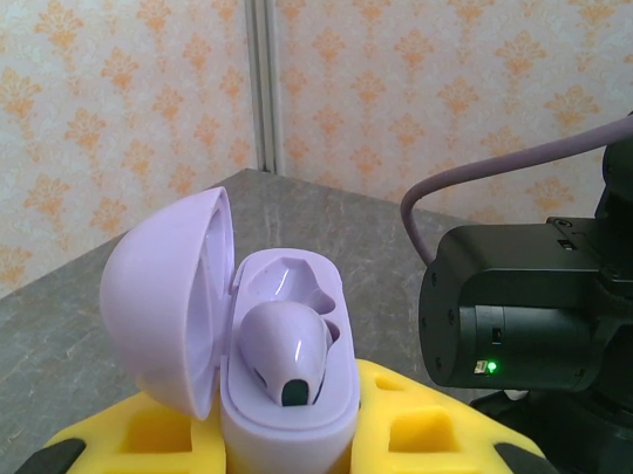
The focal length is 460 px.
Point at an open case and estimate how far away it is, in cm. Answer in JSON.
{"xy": [164, 307], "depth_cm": 5.7}
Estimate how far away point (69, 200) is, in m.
0.592
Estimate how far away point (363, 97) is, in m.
0.741
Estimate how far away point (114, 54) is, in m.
0.597
